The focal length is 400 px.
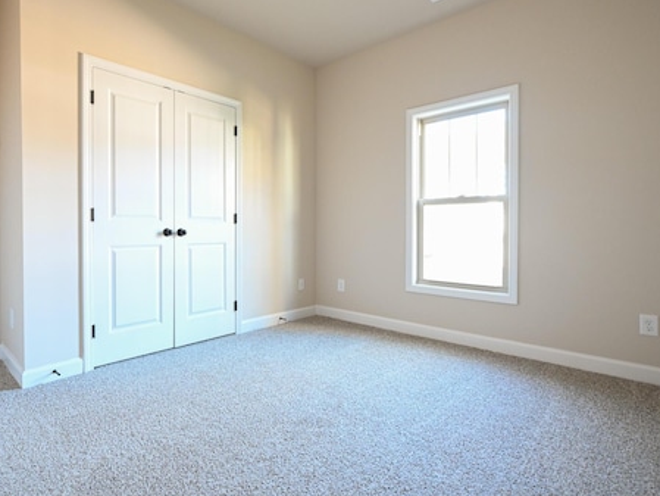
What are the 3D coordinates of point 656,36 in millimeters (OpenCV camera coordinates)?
(2027, -1340, 2735)

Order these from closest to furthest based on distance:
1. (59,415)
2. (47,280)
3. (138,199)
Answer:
(59,415)
(47,280)
(138,199)

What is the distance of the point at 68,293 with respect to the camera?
8.20 ft

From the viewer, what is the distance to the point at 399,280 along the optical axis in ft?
13.0

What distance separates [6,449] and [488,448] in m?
2.17

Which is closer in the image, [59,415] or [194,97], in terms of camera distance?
[59,415]

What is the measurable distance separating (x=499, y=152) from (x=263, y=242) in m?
2.26

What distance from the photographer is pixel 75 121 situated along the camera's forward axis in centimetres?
251

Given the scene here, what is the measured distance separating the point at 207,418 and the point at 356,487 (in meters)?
0.88

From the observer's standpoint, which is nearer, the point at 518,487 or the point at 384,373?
the point at 518,487

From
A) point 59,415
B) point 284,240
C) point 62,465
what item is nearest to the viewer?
point 62,465

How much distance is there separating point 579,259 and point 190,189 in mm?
3013

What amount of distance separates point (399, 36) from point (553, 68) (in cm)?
141

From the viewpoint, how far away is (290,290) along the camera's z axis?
430 centimetres

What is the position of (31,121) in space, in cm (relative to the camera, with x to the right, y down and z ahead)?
(-192, -81, 230)

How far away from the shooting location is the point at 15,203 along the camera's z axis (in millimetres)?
2405

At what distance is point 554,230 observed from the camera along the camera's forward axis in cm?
314

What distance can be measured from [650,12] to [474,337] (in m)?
2.52

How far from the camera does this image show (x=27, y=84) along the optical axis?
228cm

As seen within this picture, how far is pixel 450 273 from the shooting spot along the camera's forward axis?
376 cm

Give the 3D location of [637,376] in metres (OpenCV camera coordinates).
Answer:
(1.96, 0.82, 2.87)

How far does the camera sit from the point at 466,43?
11.3 ft

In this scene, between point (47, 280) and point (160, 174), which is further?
point (160, 174)
